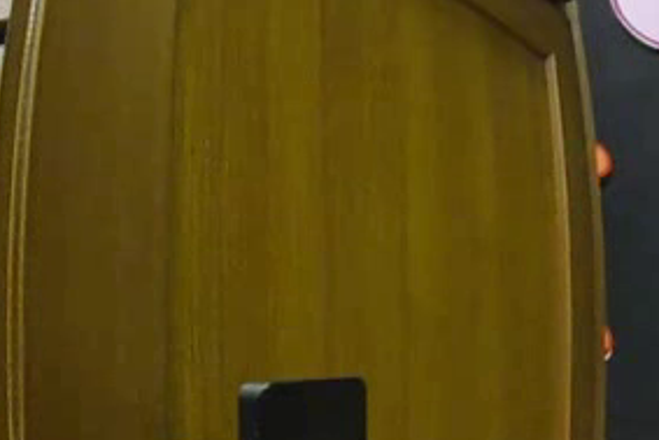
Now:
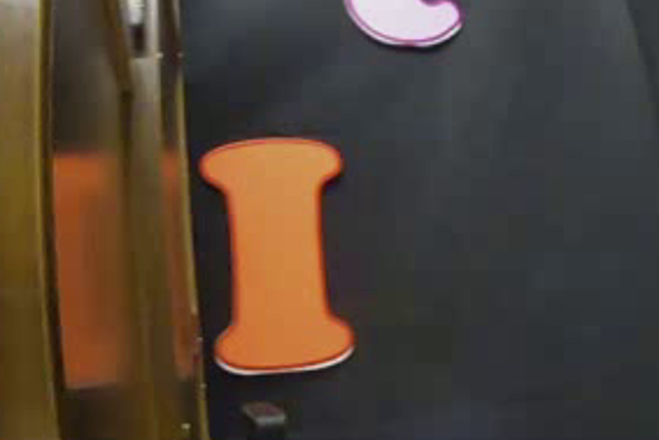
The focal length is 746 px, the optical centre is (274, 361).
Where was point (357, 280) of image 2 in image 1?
[627, 284]
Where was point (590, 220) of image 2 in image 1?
out of view
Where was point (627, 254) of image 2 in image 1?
out of view
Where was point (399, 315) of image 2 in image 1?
out of view
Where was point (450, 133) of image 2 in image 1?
out of view
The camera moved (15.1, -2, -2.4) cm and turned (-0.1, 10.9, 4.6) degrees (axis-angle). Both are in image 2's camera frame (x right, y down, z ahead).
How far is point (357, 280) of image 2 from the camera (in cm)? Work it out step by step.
In image 1: (627, 284)
Lens distortion: too large to triangulate
Estimated depth ≈ 94.3 cm
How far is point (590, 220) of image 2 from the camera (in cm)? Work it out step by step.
In image 1: out of view, so can't triangulate
Estimated depth ≈ 93.6 cm
